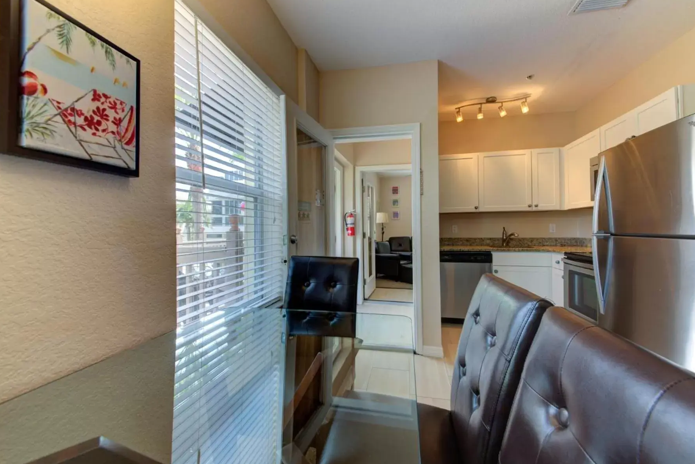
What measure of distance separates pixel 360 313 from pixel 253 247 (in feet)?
2.82

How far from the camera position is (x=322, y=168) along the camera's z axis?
2641mm

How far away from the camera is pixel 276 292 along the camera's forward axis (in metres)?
1.94

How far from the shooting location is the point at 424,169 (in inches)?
101

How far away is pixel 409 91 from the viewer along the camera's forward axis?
8.52 ft

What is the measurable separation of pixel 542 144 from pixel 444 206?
1.58 m

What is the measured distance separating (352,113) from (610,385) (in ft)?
9.13

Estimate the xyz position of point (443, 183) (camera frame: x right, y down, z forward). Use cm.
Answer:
(131, -67, 365)

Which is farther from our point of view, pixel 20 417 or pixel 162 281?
pixel 162 281

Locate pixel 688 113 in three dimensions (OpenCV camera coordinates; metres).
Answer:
(2.30, -0.80, 1.75)

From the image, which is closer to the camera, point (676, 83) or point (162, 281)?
point (162, 281)

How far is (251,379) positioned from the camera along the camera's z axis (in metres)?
1.18

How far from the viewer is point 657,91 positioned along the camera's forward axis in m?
2.36

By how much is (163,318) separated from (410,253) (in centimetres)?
553

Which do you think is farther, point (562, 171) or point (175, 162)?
point (562, 171)

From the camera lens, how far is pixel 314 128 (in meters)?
2.33

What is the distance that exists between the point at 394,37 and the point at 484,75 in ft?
3.71

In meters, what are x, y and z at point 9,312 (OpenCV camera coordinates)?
(-0.84, 0.20, 0.71)

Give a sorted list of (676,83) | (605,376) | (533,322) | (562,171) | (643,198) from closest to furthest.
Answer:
(605,376)
(533,322)
(643,198)
(676,83)
(562,171)

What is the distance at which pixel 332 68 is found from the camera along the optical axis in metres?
2.74

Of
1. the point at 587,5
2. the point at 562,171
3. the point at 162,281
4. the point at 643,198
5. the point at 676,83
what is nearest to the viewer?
the point at 162,281

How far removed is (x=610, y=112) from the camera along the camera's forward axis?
291cm

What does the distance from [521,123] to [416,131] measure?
2.11 m
